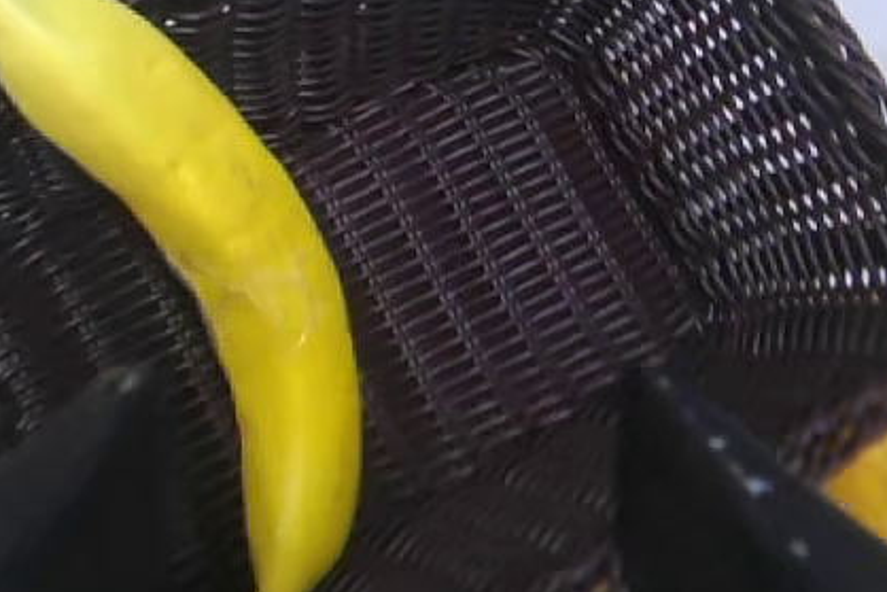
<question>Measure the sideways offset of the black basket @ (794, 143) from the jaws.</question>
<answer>Right: 0.118 metres</answer>
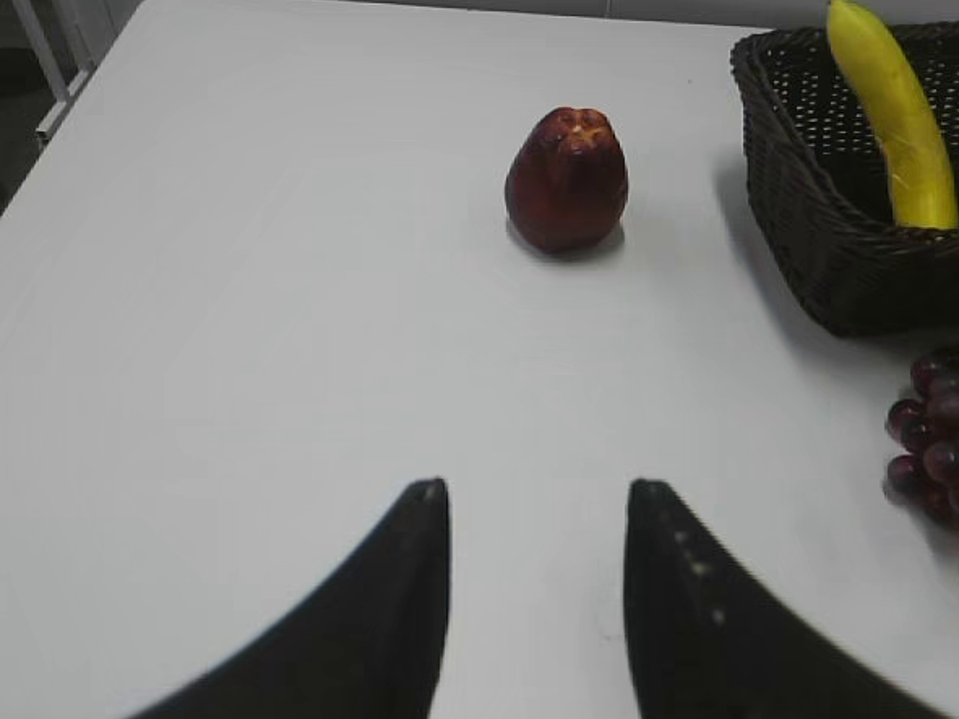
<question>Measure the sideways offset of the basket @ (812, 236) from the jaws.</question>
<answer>Right: 0.141 metres</answer>
